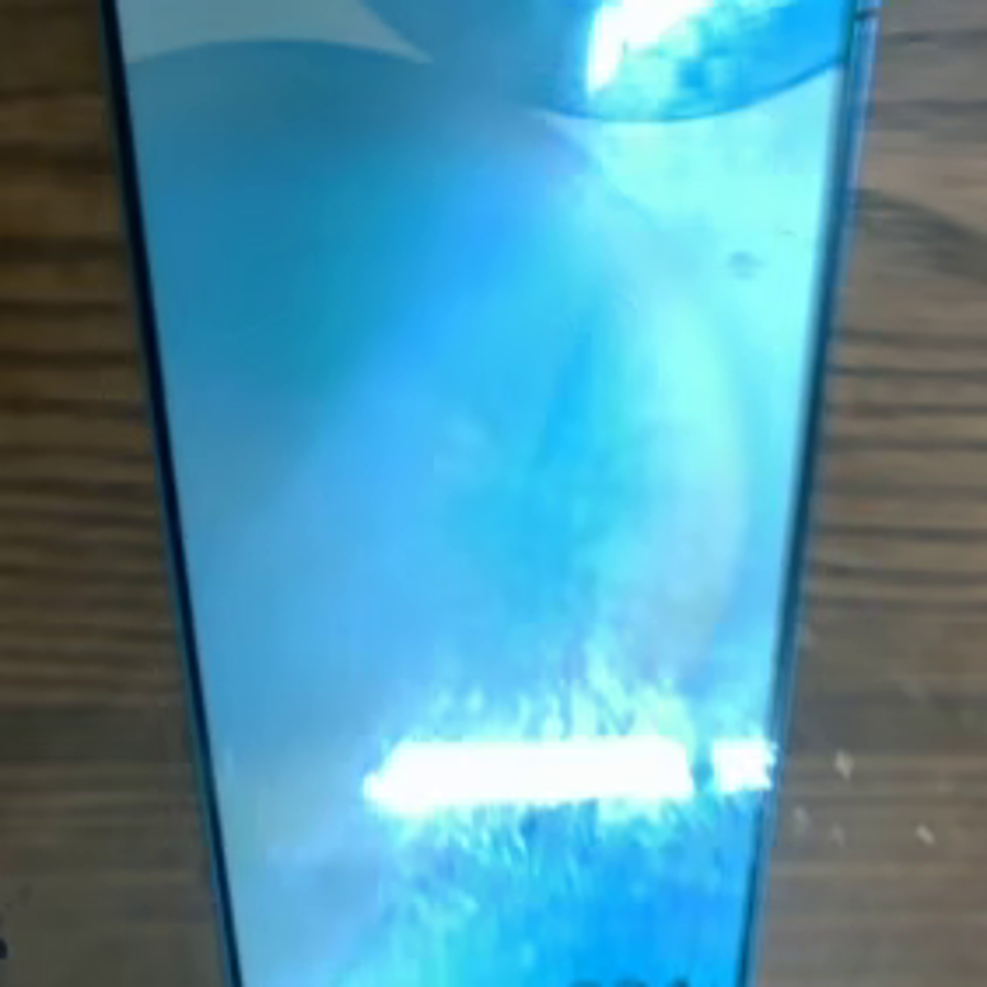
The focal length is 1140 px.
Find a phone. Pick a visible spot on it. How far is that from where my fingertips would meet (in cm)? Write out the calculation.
Where the fingertips would meet: pixel (538, 986), depth ≈ 9.5 cm
Phone: pixel (488, 159), depth ≈ 11.3 cm
Forward = object depth − fingertip depth = 11.3 − 9.5 = 1.8 cm
Right of the fingertips ≈ -0.5 cm
Down from the fingertips ≈ -7.6 cm
Straight-line distance = √(forward² + right² + down²) = √(1.8² + (-0.5)² + (-7.6)²) = 7.8 cm
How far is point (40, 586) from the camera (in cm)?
14.0
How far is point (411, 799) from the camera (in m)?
0.146
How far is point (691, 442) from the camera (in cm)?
12.9
